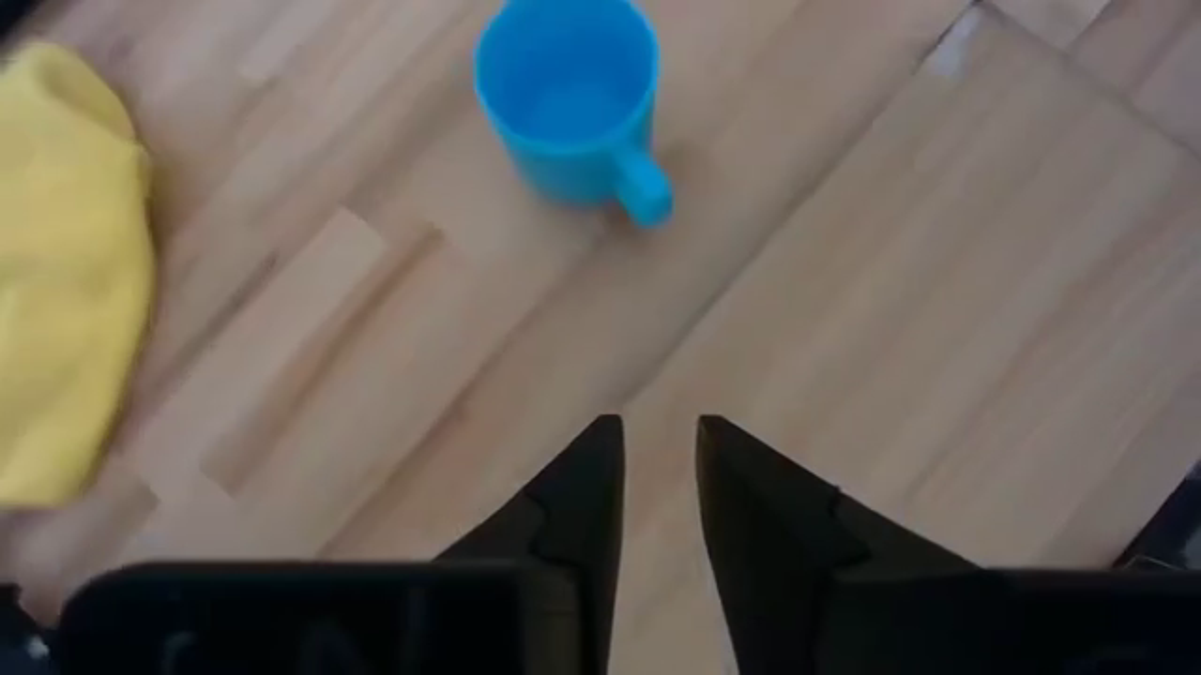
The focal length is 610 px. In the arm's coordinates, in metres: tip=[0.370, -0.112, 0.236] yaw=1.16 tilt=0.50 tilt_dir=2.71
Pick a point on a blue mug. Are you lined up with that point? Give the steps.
Blue mug: at (569, 49)
Spot straight below the gripper: (622, 440)
Offset right in the image ≈ -0.028 m
Offset up in the image ≈ 0.209 m
Image right, in the arm's axes = (cos(yaw), sin(yaw)) = (cos(1.16), sin(1.16)) = (0.399, 0.917)
Image up, in the arm's axes = (-sin(yaw), cos(yaw)) = (-0.917, 0.399)
Move = offset right × image right + offset up × image up = -0.028 × (0.399, 0.917) + 0.209 × (-0.917, 0.399) = (-0.203, 0.058) m
Goal = tip + move = (0.370, -0.112) + (-0.203, 0.058) = (0.167, -0.054) m
Length of the move = √((-0.203)² + 0.058²) = 0.211 m
Lined up (within 0.02 m)? 0.211 ≥ 0.02, so no
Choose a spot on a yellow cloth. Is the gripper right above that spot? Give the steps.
Yellow cloth: at (77, 254)
Spot straight below the gripper: (622, 440)
Offset right in the image ≈ -0.318 m
Offset up in the image ≈ 0.109 m
Image right, in the arm's axes = (cos(yaw), sin(yaw)) = (cos(1.16), sin(1.16)) = (0.399, 0.917)
Image up, in the arm's axes = (-sin(yaw), cos(yaw)) = (-0.917, 0.399)
Move = offset right × image right + offset up × image up = -0.318 × (0.399, 0.917) + 0.109 × (-0.917, 0.399) = (-0.227, -0.248) m
Goal = tip + move = (0.370, -0.112) + (-0.227, -0.248) = (0.143, -0.360) m
Length of the move = √((-0.227)² + (-0.248)²) = 0.336 m
Lined up (within 0.02 m)? 0.336 ≥ 0.02, so no
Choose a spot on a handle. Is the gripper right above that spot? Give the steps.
Handle: at (644, 186)
Spot straight below the gripper: (622, 440)
Offset right in the image ≈ 0.009 m
Offset up in the image ≈ 0.119 m
Image right, in the arm's axes = (cos(yaw), sin(yaw)) = (cos(1.16), sin(1.16)) = (0.399, 0.917)
Image up, in the arm's axes = (-sin(yaw), cos(yaw)) = (-0.917, 0.399)
Move = offset right × image right + offset up × image up = 0.009 × (0.399, 0.917) + 0.119 × (-0.917, 0.399) = (-0.106, 0.056) m
Goal = tip + move = (0.370, -0.112) + (-0.106, 0.056) = (0.264, -0.056) m
Length of the move = √((-0.106)² + 0.056²) = 0.120 m
Lined up (within 0.02 m)? 0.120 ≥ 0.02, so no
